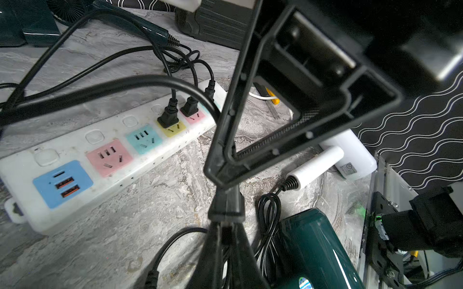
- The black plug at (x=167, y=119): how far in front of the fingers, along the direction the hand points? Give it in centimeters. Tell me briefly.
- Close to 14.8 cm.
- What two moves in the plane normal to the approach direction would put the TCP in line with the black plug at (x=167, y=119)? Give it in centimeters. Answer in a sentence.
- Jog 8.3 cm left and 0.6 cm up.
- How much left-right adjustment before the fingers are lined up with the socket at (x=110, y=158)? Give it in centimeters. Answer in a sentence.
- It's 13.3 cm left.
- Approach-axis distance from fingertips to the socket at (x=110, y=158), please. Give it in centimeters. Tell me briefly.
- 9.0 cm in the pointing direction.
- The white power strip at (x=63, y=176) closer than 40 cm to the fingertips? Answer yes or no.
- yes
